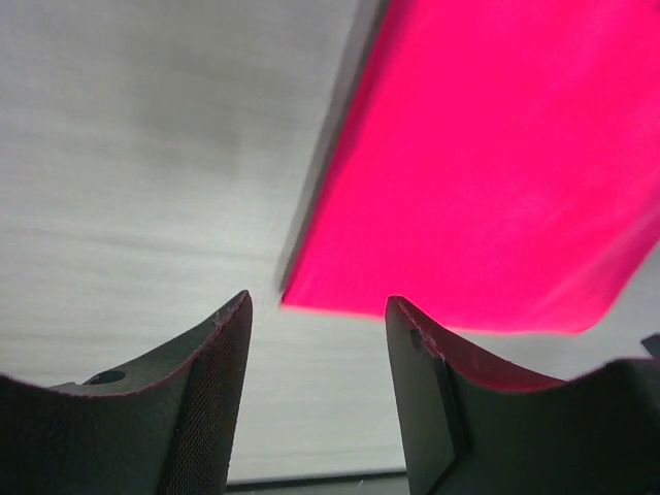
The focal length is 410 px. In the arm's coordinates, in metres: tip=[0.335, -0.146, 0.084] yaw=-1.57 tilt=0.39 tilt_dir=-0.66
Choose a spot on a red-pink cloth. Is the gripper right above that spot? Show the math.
Red-pink cloth: at (491, 193)
Spot straight below the gripper: (288, 212)
Offset right in the image ≈ 0.106 m
Offset up in the image ≈ 0.007 m
Image right, in the arm's axes = (cos(yaw), sin(yaw)) = (cos(-1.57), sin(-1.57)) = (0.001, -1.000)
Image up, in the arm's axes = (-sin(yaw), cos(yaw)) = (1.000, 0.001)
Move = offset right * image right + offset up * image up = 0.106 * (0.001, -1.000) + 0.007 * (1.000, 0.001) = (0.007, -0.106) m
Target = tip + move = (0.335, -0.146) + (0.007, -0.106) = (0.342, -0.252) m
Length of the move = sqrt(0.007^2 + (-0.106)^2) = 0.106 m
Lined up (within 0.02 m)? 0.106 >= 0.02, so no
